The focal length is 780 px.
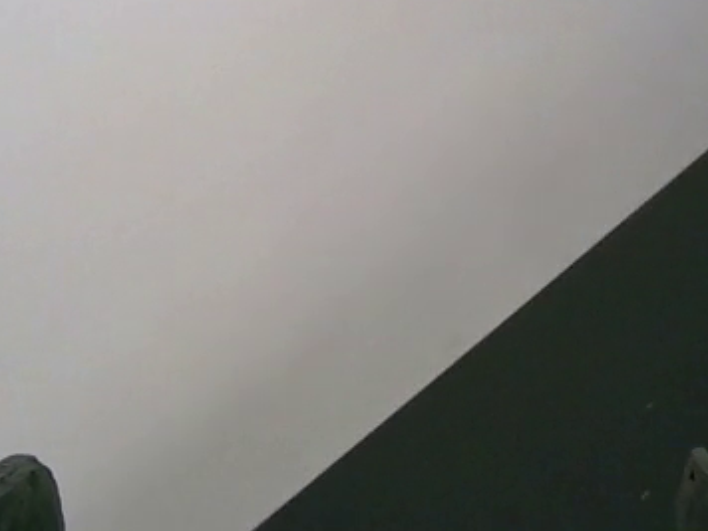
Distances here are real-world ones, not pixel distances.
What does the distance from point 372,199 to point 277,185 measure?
0.09 meters

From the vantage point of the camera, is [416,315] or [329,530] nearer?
[329,530]

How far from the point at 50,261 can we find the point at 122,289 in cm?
5.4

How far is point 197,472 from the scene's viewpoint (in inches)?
25.43

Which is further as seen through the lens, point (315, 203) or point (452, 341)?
point (452, 341)

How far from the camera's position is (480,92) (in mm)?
663

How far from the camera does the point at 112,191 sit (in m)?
0.54

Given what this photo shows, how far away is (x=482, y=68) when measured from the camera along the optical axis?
25.86 inches

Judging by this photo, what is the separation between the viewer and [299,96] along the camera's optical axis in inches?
22.93

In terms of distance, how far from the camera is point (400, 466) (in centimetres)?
67.8

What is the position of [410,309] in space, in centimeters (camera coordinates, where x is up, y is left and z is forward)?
(-3.9, -5.1, 70.2)

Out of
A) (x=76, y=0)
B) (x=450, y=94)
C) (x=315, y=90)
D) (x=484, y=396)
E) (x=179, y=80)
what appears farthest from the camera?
(x=484, y=396)

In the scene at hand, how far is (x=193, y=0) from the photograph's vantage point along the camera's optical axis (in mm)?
522

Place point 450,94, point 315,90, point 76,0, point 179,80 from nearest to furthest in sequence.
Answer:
1. point 76,0
2. point 179,80
3. point 315,90
4. point 450,94

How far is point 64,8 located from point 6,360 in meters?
0.24

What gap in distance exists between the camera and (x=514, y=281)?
0.75 meters

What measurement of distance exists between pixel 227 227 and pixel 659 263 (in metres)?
0.41

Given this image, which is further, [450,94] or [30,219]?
[450,94]

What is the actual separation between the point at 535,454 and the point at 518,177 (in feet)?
0.81

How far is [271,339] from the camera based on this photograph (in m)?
0.64

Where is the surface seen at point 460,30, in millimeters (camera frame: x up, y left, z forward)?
(193, -88, 633)

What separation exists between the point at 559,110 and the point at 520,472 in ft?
1.07

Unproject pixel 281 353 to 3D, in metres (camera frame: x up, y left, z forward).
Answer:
(-0.071, 0.060, 0.649)
